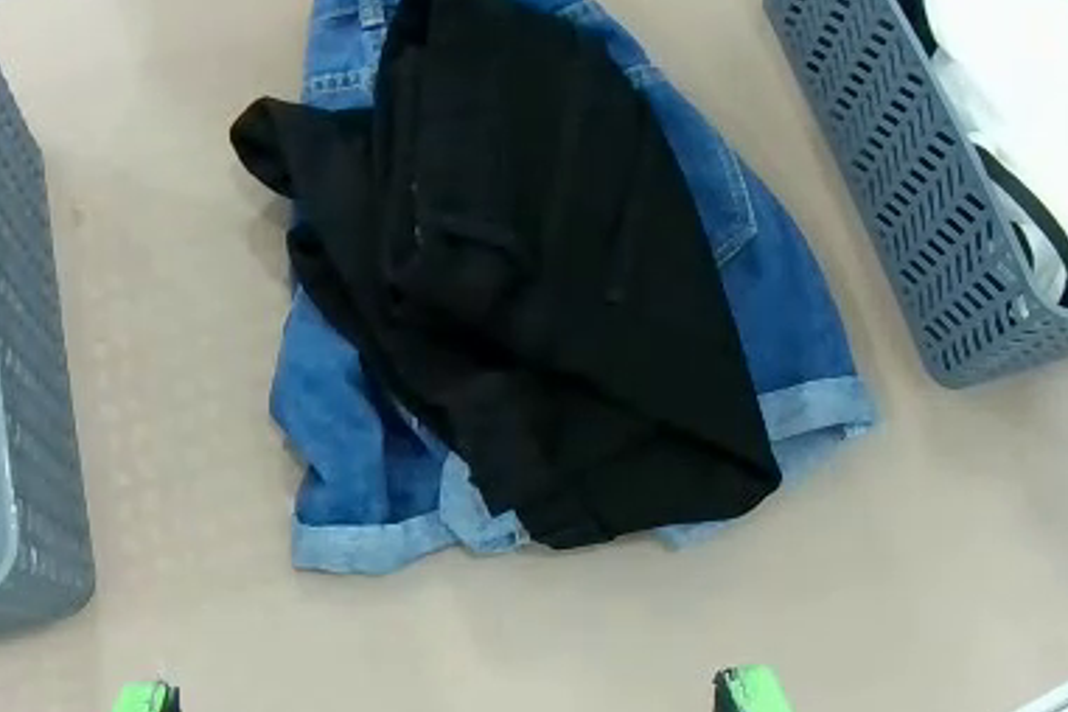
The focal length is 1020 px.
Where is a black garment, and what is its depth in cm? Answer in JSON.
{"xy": [497, 234], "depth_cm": 42.8}
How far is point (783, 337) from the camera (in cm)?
48.1
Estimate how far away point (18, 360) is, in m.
0.406
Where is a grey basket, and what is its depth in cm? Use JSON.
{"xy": [951, 259], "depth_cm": 45.0}
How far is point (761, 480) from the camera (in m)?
0.434
